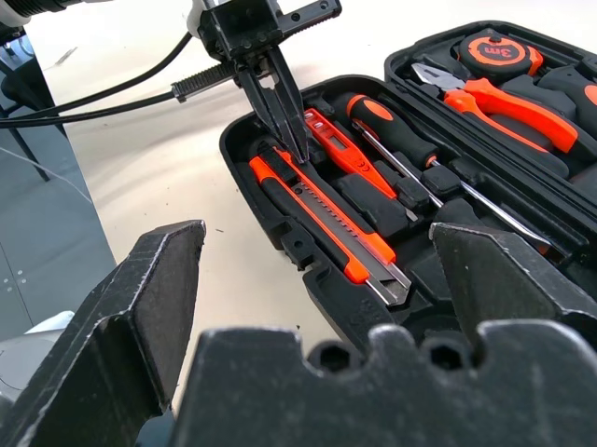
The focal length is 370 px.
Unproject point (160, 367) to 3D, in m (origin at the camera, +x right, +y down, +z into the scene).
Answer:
(-0.024, 0.026, 0.067)

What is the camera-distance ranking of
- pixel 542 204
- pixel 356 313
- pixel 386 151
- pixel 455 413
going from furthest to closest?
pixel 386 151, pixel 542 204, pixel 356 313, pixel 455 413

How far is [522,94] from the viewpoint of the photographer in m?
0.27

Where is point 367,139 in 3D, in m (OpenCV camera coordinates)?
(0.053, -0.060, 0.264)

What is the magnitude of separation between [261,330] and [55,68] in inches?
18.66

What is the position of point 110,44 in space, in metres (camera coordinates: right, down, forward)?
(-0.218, -0.213, 0.436)

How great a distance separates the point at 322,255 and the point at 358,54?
0.26 meters

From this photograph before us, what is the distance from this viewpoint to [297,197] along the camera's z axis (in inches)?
9.24

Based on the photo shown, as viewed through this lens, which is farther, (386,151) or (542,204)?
(386,151)

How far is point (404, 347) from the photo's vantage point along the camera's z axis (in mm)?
49

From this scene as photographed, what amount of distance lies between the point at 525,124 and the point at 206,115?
25.3cm

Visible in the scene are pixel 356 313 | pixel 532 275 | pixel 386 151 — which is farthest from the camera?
pixel 386 151

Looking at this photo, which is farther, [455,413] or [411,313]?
[411,313]

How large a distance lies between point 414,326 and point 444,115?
155 mm

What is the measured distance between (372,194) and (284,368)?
7.47 inches

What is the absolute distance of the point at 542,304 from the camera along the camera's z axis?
0.200ft

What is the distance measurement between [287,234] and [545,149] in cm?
18.4

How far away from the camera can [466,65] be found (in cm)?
30.0

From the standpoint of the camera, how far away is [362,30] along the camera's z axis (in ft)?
1.33

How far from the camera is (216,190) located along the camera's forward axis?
27.1cm

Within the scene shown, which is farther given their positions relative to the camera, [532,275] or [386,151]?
[386,151]

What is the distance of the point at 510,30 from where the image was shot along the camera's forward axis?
0.32 meters

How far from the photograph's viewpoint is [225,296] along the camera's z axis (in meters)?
0.22
